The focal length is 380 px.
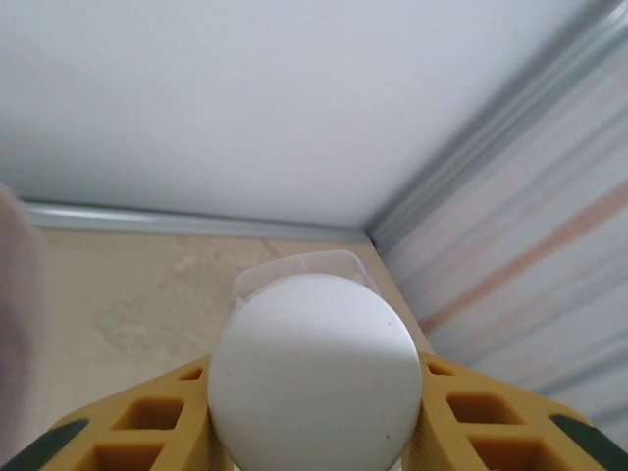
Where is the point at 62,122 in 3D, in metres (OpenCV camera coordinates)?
(-0.334, -0.150, 0.511)

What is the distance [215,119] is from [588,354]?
0.778m

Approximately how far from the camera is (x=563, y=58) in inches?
28.59

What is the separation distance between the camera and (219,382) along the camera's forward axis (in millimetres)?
68

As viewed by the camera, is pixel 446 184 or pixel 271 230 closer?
pixel 271 230

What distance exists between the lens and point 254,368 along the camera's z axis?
0.227 feet

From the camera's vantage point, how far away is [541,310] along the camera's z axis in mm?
753

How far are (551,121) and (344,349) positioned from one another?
86.4 centimetres

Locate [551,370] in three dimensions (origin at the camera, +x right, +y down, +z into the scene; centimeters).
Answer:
(46.9, 26.6, 73.3)

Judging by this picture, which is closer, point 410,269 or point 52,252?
point 52,252

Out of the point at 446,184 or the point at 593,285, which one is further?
the point at 446,184

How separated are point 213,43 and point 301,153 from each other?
0.280 metres

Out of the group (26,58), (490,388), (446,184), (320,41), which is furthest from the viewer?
(446,184)

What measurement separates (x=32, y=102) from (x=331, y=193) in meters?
0.579

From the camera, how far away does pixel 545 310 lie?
74.8 centimetres

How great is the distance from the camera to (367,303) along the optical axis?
0.247 ft

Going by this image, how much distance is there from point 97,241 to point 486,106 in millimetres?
812

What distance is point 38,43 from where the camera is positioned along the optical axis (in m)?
0.430

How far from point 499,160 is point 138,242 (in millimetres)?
735

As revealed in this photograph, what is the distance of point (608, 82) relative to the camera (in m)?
0.687

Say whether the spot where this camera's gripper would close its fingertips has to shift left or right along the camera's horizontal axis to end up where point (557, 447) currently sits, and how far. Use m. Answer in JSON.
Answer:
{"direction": "right", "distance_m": 0.034}

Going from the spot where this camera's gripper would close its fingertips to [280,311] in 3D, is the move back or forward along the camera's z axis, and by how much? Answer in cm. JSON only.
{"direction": "back", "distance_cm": 2.0}

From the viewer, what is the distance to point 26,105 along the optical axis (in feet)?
1.564

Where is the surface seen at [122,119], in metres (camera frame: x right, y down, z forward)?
(-0.268, -0.162, 0.542)

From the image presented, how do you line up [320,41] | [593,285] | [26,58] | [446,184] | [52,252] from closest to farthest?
[26,58], [52,252], [320,41], [593,285], [446,184]

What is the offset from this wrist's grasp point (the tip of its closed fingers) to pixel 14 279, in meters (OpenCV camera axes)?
(-0.147, -0.012, 0.093)

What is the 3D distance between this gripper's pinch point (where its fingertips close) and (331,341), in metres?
0.026
